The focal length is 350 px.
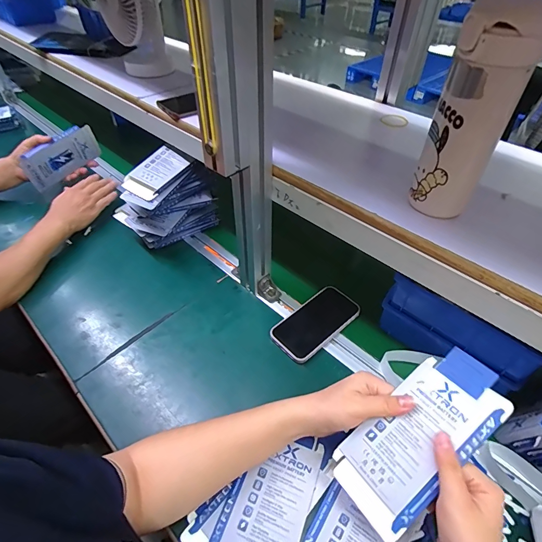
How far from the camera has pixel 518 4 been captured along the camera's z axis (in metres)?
0.26

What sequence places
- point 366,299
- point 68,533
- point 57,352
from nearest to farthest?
point 68,533, point 57,352, point 366,299

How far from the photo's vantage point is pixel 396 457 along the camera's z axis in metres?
0.35

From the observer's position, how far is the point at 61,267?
0.68m

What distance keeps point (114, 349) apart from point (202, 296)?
0.16 meters

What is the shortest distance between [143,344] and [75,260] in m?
0.28

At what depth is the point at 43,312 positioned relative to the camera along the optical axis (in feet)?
1.93

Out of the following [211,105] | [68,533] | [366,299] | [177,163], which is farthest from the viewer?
[366,299]

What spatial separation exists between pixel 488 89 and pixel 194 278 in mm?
503

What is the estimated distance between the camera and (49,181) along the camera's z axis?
0.78 m

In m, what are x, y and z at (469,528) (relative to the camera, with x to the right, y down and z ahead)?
(0.167, 0.217, 0.291)

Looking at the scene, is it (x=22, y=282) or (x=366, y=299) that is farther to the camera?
(x=366, y=299)

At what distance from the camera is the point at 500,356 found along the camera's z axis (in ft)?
1.42

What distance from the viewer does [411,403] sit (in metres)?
0.36

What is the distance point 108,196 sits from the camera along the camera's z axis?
0.74m

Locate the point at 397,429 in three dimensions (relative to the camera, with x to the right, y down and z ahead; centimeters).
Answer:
(13.1, 16.6, 36.1)

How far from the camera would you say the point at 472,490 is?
0.31 m

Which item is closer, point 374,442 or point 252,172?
point 374,442

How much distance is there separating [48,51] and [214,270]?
70.2 cm

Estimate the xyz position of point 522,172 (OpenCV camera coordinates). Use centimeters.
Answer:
(34.2, -13.4, 47.0)

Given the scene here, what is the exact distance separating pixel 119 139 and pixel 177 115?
66.2 cm

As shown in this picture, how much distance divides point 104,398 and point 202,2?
479 millimetres

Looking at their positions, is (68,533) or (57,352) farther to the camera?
(57,352)
